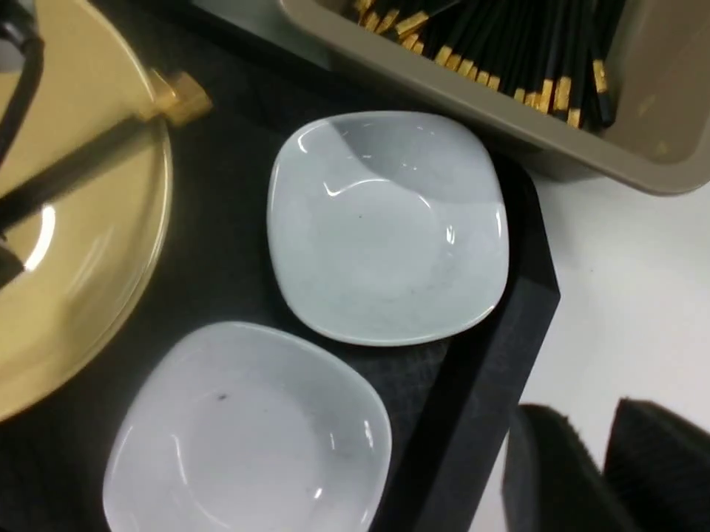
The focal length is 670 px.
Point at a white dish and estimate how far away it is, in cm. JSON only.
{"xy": [251, 453], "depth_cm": 34.2}
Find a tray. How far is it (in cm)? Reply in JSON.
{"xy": [11, 479], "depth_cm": 33.7}
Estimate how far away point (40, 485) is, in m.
0.338
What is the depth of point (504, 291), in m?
0.359
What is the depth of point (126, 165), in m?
0.307
